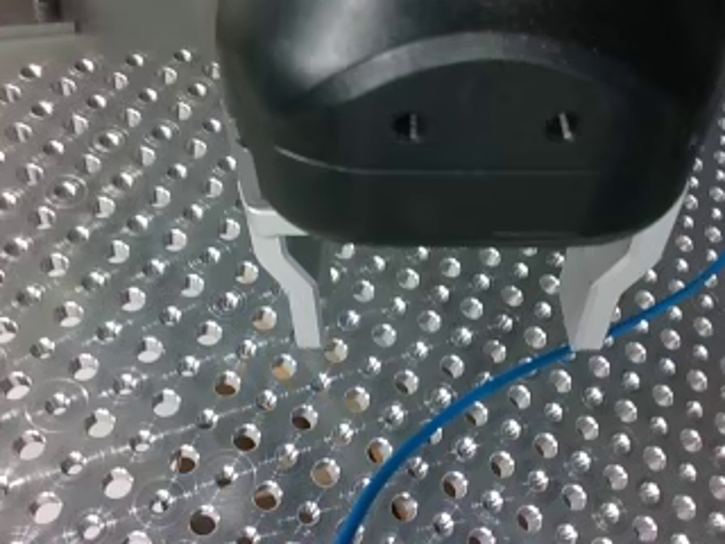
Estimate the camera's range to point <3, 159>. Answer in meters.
0.260 meters.
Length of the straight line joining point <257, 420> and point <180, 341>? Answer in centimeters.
3.8 centimeters.
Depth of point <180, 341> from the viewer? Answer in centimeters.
23.7 centimeters.
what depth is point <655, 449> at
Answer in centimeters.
25.6 centimeters.
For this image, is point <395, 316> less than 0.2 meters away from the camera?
No.
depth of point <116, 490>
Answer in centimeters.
20.8 centimeters.
